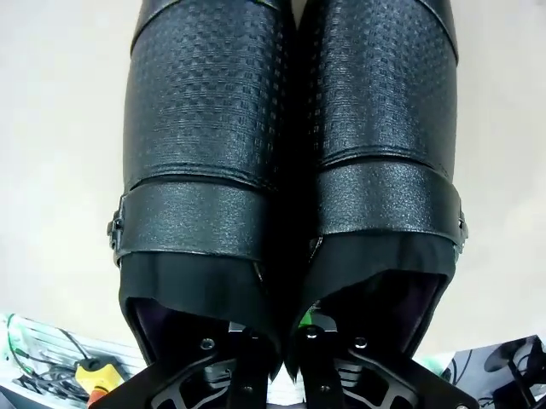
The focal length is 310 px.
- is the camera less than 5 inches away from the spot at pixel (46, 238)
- no
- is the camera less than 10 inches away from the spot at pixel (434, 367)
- no
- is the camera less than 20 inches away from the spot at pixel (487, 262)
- yes
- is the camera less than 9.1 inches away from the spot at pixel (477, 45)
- yes
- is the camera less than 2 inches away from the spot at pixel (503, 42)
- no
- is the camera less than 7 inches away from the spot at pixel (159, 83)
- yes
